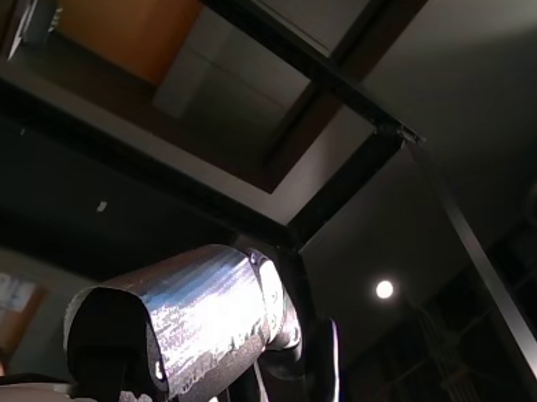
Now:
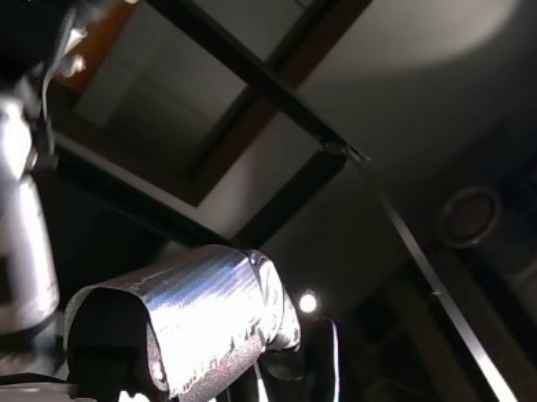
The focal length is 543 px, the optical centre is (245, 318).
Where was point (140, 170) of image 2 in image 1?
[214, 159]
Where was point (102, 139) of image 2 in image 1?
[177, 130]
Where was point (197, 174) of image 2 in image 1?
[270, 161]
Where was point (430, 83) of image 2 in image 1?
[517, 53]
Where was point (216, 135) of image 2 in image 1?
[289, 120]
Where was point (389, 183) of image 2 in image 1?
[471, 162]
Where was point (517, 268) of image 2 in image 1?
out of view
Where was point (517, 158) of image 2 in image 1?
out of view
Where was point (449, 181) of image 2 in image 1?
out of view
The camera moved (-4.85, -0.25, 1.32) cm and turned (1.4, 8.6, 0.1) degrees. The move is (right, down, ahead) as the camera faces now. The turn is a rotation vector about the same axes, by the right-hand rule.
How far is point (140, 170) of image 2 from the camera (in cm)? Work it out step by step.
In image 1: (214, 159)
Lens distortion: small
Corrected for the turn = (214, 159) rotated by (-1.4, -8.6, -0.1) degrees = (131, 170)
Parallax in x = 131 - 140 = -9 px, too small to triangulate
Depth ≈ 285.8 cm
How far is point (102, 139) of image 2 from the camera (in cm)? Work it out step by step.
In image 1: (177, 130)
Lens distortion: small
Corrected for the turn = (177, 130) rotated by (-1.4, -8.6, -0.1) degrees = (93, 139)
Parallax in x = 93 - 102 = -9 px, too small to triangulate
Depth ≈ 279.5 cm
